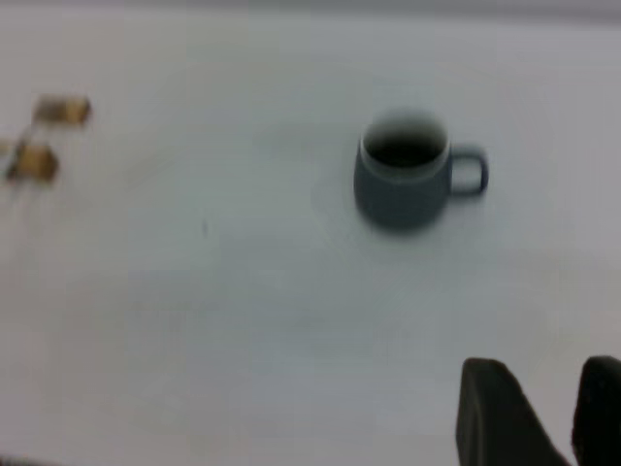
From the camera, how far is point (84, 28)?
0.811 meters

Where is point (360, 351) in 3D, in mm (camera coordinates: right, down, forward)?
(49, 102, 529)

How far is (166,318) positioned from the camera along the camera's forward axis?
0.559 meters

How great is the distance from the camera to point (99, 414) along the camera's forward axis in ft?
1.676

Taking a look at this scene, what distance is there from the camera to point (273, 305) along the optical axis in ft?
1.838

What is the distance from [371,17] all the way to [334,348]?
0.471 meters

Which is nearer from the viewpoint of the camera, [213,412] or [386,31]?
[213,412]

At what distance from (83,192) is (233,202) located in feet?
0.546

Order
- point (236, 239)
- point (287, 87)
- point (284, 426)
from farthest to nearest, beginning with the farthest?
point (287, 87) > point (236, 239) > point (284, 426)

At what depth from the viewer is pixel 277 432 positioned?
49.5cm

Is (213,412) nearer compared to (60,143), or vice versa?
(213,412)

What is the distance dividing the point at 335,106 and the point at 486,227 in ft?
0.762

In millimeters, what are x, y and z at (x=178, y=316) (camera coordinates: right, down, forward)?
(-120, 75, 559)

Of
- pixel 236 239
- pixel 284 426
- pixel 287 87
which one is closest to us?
pixel 284 426

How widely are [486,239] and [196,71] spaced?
1.359 ft

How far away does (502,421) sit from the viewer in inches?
3.82

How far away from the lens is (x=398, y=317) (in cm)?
54.6

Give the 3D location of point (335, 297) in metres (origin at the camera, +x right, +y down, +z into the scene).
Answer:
(0.029, 0.057, 0.561)

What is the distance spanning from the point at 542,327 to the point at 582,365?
0.044 meters

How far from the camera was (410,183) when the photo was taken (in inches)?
20.72

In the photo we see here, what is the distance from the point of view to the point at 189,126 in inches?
27.41

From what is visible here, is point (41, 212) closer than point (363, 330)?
No

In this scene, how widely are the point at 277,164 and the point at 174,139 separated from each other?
0.425 feet
